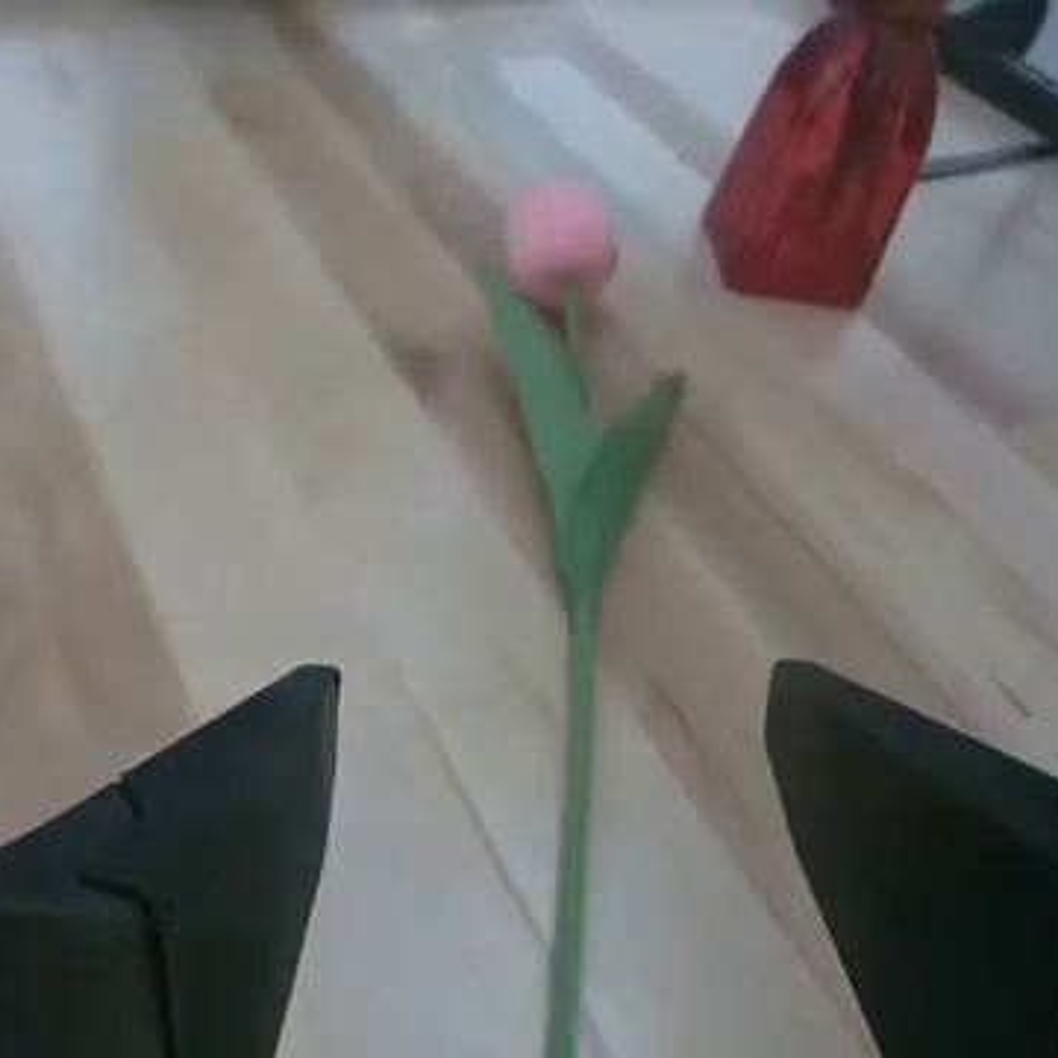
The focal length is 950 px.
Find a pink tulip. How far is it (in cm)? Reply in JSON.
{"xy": [562, 245], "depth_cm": 29.9}
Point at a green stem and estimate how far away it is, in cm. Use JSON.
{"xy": [574, 818], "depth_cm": 19.6}
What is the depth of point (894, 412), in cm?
30.9
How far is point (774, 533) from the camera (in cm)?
26.2
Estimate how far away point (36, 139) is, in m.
0.327
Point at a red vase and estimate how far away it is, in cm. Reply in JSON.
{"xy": [809, 192], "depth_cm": 31.6}
